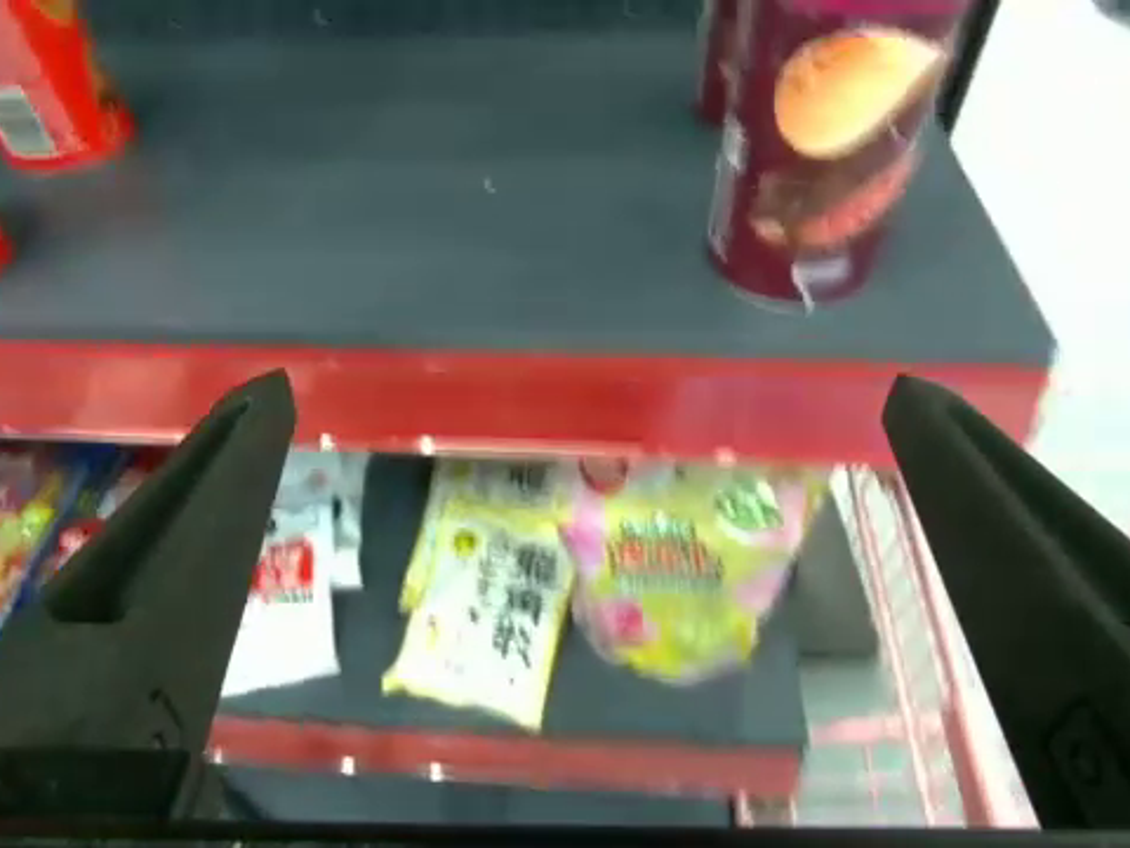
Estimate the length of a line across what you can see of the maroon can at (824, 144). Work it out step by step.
Actual size ≈ 6.0 cm
Edge pixels: (725, 129), (915, 158)
Size in the image = √((915 - 725)² + (158 - 129)²) = 192 px
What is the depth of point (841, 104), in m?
0.23
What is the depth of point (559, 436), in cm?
29.2
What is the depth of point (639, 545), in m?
0.55
